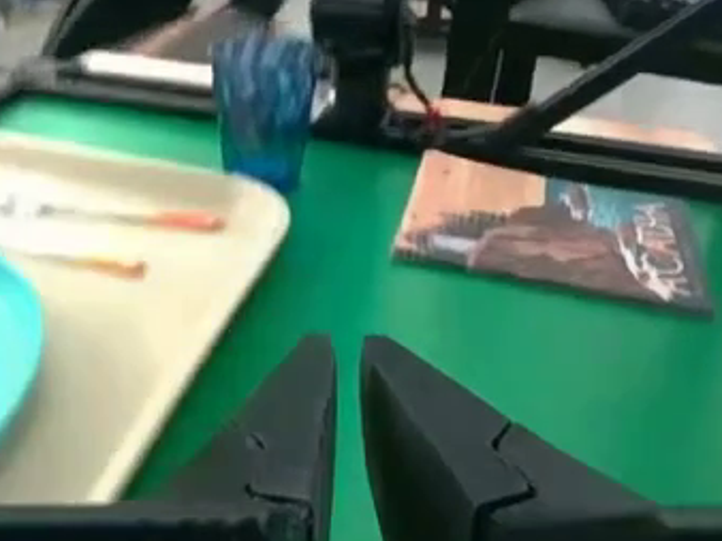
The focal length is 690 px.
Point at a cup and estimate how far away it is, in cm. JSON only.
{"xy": [263, 63], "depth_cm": 56.6}
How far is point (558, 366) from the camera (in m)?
0.41
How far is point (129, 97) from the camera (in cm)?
72.8
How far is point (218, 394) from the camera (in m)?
0.38
